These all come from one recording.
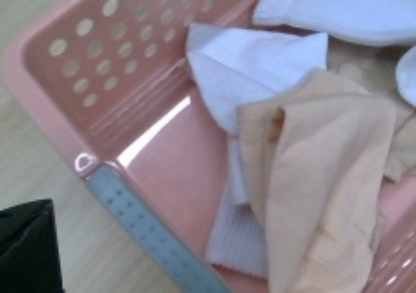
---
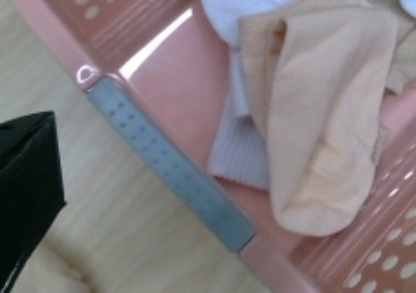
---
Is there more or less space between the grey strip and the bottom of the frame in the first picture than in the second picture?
less

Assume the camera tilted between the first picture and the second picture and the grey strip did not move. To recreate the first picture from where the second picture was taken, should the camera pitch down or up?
up

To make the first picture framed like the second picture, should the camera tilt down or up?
down

